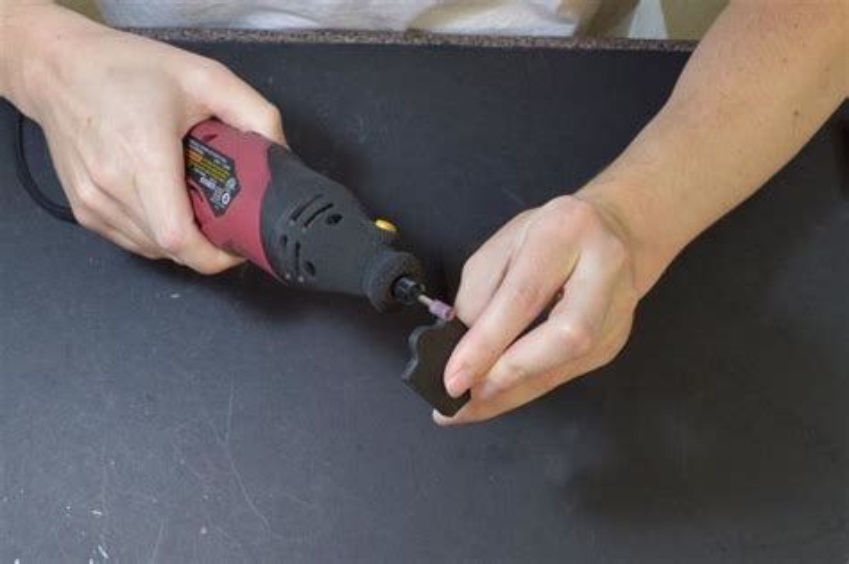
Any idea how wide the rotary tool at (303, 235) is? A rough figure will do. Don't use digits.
Five centimetres.
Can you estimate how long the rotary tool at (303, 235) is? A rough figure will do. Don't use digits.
Twenty-two centimetres.
